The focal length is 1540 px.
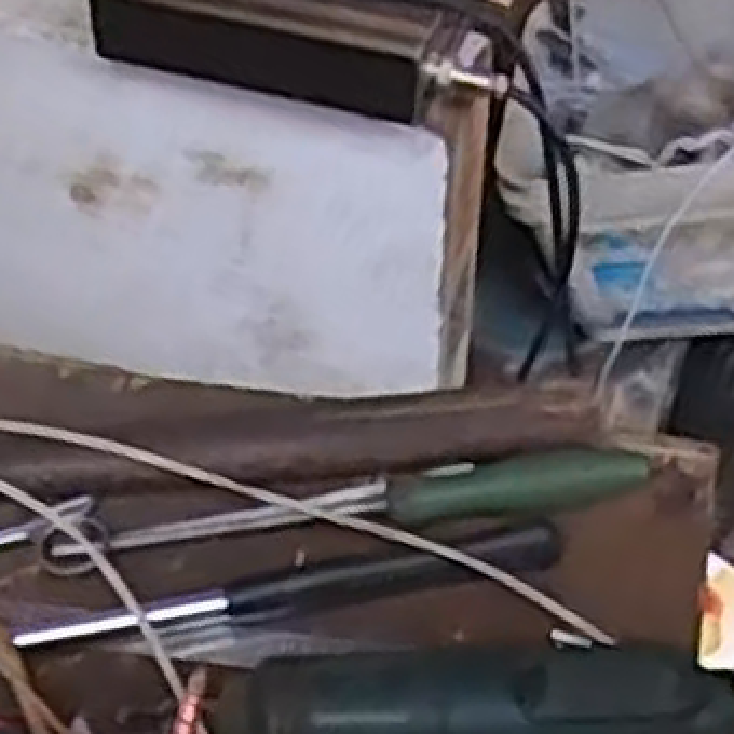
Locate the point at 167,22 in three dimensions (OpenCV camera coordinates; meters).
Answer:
(-0.081, -0.139, 0.630)

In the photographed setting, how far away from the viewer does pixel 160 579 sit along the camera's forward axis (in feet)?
2.07

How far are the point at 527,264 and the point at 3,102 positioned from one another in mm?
598

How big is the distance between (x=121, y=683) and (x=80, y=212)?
0.824 ft

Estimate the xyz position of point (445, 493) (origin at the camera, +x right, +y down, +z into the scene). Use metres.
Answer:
(0.032, 0.051, 0.625)

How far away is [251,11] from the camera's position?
61.7 centimetres

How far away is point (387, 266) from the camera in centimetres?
70.4

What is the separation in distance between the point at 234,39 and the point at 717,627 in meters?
0.95

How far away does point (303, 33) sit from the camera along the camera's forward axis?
612 millimetres

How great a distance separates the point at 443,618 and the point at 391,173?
0.624 feet

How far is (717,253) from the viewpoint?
1.17m

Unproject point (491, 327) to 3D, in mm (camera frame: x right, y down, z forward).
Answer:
(101, -32, 1276)

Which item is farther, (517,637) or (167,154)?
(167,154)

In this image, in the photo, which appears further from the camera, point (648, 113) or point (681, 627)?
point (648, 113)

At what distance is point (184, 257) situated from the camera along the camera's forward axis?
744mm

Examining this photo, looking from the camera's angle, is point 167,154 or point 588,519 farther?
point 167,154

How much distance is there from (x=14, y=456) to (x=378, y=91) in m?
0.21

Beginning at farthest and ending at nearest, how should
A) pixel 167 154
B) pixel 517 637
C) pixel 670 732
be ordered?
pixel 167 154
pixel 517 637
pixel 670 732

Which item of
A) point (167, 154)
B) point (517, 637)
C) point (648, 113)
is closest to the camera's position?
point (517, 637)

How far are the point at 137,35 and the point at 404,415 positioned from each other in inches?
7.53

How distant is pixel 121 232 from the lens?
29.36 inches

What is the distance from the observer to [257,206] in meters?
0.70

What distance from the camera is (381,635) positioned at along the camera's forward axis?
61.1 cm
